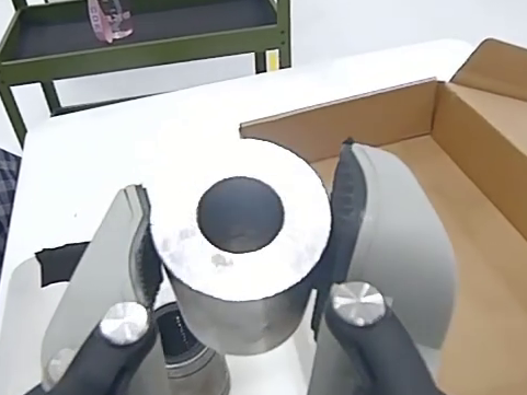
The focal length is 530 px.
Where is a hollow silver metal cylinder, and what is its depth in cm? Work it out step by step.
Pixel: (255, 271)
Edges: (169, 277), (330, 218)
Span in the image = √((330 - 169)² + (277 - 218)²) = 171 px
Physical span ≈ 3.5 cm
Depth = focal length · physical span / span in the image = 530 · 3.5 / 171 = 10.8 cm
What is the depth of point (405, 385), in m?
0.076
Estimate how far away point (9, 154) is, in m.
0.596
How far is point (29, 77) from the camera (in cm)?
111.0
